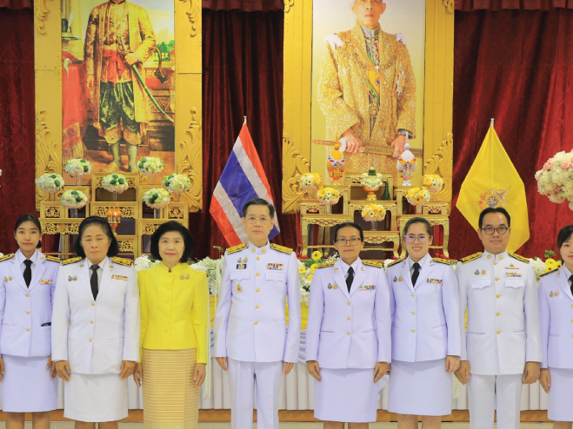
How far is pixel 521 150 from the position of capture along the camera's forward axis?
374 inches

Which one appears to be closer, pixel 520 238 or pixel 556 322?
pixel 556 322

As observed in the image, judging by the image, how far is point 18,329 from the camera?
3.72 metres

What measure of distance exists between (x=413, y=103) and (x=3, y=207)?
4.68m

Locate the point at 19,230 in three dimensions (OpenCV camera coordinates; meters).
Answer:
(-1.28, 0.08, 3.80)

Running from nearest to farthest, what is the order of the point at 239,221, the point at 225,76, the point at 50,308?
1. the point at 50,308
2. the point at 239,221
3. the point at 225,76

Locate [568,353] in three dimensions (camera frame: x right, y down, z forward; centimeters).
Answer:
(132, 66, 394)

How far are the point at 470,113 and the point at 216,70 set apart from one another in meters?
2.92

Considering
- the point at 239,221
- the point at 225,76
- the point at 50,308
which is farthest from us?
the point at 225,76

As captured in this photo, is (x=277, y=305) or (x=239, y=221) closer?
(x=277, y=305)

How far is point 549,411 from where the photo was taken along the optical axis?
3973mm

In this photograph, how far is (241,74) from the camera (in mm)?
9302

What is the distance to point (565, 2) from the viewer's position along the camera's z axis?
29.5 feet

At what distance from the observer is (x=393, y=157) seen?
8.22 metres

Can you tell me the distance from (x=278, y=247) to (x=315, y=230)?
3.73m

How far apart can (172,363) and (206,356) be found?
164 mm

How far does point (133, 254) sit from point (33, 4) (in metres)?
3.05

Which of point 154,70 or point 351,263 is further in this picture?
point 154,70

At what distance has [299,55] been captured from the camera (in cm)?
822

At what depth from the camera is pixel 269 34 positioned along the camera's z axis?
934cm

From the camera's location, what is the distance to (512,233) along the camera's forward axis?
7769 millimetres

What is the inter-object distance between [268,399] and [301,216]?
4047 millimetres

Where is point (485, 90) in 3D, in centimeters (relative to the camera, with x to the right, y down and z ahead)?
(224, -140, 944)
